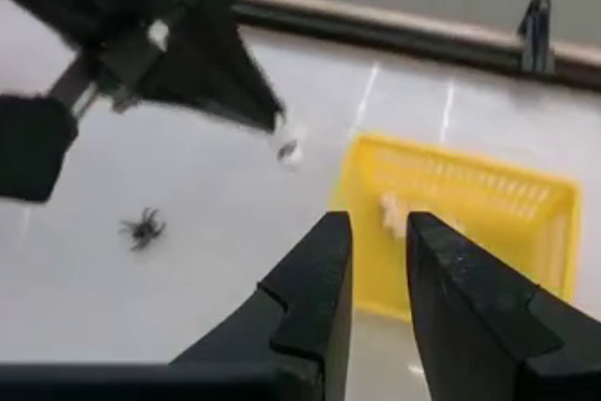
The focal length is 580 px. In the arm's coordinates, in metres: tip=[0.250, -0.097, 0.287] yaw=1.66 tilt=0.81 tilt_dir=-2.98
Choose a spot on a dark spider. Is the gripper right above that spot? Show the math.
Dark spider: at (143, 230)
Where the gripper would land: (385, 376)
Error right in the picture ≈ -0.174 m
Error up in the picture ≈ 0.100 m
Picture right, in the arm's axes = (cos(yaw), sin(yaw)) = (cos(1.66), sin(1.66)) = (-0.089, 0.996)
Picture up, in the arm's axes = (-sin(yaw), cos(yaw)) = (-0.996, -0.089)
Move = error right * picture right + error up * picture up = -0.174 * (-0.089, 0.996) + 0.100 * (-0.996, -0.089) = (-0.084, -0.182) m
Goal = tip + move = (0.250, -0.097) + (-0.084, -0.182) = (0.166, -0.279) m
Distance to move = sqrt((-0.084)^2 + (-0.182)^2) = 0.200 m
Lined up (within 0.02 m)? 0.200 >= 0.02, so no
